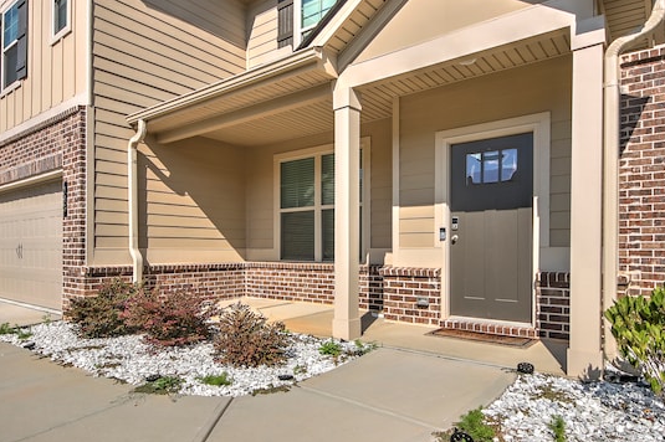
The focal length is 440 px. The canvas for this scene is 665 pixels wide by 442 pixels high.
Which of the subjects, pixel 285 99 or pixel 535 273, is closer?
pixel 535 273

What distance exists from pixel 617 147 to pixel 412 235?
274 centimetres

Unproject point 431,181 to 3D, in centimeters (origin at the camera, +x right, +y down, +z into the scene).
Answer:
(132, -52, 586)

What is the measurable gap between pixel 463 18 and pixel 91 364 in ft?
16.6

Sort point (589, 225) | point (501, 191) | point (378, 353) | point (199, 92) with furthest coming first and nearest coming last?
point (199, 92), point (501, 191), point (378, 353), point (589, 225)

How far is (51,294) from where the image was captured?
24.6 feet

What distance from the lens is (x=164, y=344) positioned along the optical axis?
4.65m

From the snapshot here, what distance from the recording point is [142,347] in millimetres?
4948

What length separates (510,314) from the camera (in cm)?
519

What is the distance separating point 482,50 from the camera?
4196 mm

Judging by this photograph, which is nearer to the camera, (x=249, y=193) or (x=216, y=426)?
(x=216, y=426)

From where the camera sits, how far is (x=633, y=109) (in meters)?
4.47

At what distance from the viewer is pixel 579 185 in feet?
11.8

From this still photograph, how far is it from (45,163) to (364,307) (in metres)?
5.74

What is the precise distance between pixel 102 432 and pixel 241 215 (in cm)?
625

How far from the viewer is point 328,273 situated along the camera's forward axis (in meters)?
7.41

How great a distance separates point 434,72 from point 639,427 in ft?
13.4

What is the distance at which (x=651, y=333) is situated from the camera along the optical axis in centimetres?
256

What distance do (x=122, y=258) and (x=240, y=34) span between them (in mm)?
5251

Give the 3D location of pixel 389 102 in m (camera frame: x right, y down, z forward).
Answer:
(0.81, -1.68, 6.27)

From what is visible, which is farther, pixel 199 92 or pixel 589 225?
pixel 199 92

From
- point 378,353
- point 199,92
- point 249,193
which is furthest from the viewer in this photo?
point 249,193

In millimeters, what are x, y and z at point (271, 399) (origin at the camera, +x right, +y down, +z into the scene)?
(-477, 1401, 3401)
